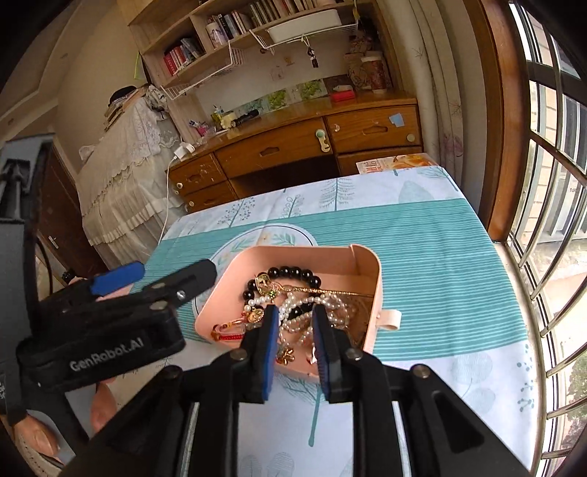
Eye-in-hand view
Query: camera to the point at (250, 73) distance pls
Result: roughly 39 inches
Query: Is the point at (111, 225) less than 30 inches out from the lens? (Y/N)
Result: N
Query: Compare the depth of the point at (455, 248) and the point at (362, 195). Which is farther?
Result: the point at (362, 195)
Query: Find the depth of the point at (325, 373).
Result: roughly 3 inches
